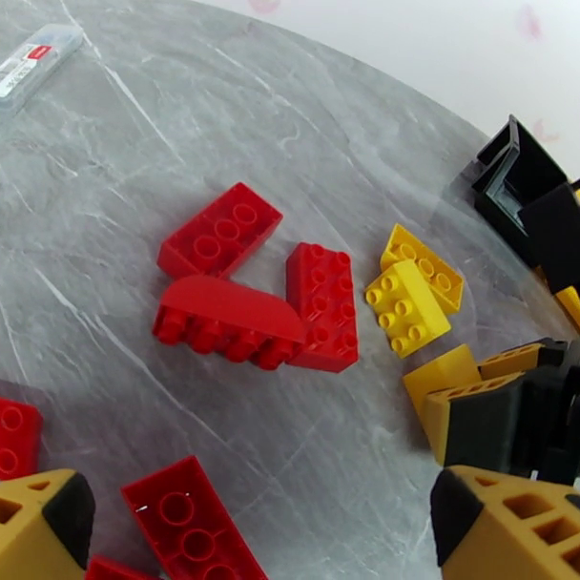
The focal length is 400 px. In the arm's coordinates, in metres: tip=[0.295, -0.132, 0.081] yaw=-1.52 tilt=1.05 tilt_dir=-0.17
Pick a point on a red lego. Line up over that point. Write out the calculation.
Red lego: pixel (195, 538)
Going straight down, the gripper lands at: (217, 499)
Gap right in the image ≈ -0.008 m
Gap up in the image ≈ -0.017 m
Image right, in the arm's axes = (cos(yaw), sin(yaw)) = (cos(-1.52), sin(-1.52)) = (0.051, -0.999)
Image up, in the arm's axes = (-sin(yaw), cos(yaw)) = (0.999, 0.051)
Move = gap right × image right + gap up × image up = -0.008 × (0.051, -0.999) + (-0.017) × (0.999, 0.051) = (-0.017, 0.007) m
New position = tip + move = (0.295, -0.132) + (-0.017, 0.007) = (0.278, -0.125) m
Distance to move = √((-0.017)² + 0.007²) = 0.018 m
Lined up to begin with (within 0.02 m)? 0.018 < 0.02, so yes
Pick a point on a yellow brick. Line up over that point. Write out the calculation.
Yellow brick: pixel (454, 369)
Going straight down, the gripper lands at: (217, 499)
Gap right in the image ≈ 0.126 m
Gap up in the image ≈ 0.064 m
Image right, in the arm's axes = (cos(yaw), sin(yaw)) = (cos(-1.52), sin(-1.52)) = (0.051, -0.999)
Image up, in the arm's axes = (-sin(yaw), cos(yaw)) = (0.999, 0.051)
Move = gap right × image right + gap up × image up = 0.126 × (0.051, -0.999) + 0.064 × (0.999, 0.051) = (0.070, -0.123) m
New position = tip + move = (0.295, -0.132) + (0.070, -0.123) = (0.365, -0.255) m
Distance to move = √(0.070² + (-0.123)²) = 0.142 m
Lined up to begin with (within 0.02 m)? 0.142 ≥ 0.02, so no
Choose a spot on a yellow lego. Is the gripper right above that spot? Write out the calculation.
Yellow lego: pixel (446, 284)
Going straight down, the gripper lands at: (217, 499)
Gap right in the image ≈ 0.149 m
Gap up in the image ≈ 0.130 m
Image right, in the arm's axes = (cos(yaw), sin(yaw)) = (cos(-1.52), sin(-1.52)) = (0.051, -0.999)
Image up, in the arm's axes = (-sin(yaw), cos(yaw)) = (0.999, 0.051)
Move = gap right × image right + gap up × image up = 0.149 × (0.051, -0.999) + 0.130 × (0.999, 0.051) = (0.137, -0.142) m
New position = tip + move = (0.295, -0.132) + (0.137, -0.142) = (0.432, -0.274) m
Distance to move = √(0.137² + (-0.142)²) = 0.197 m
Lined up (within 0.02 m)? 0.197 ≥ 0.02, so no
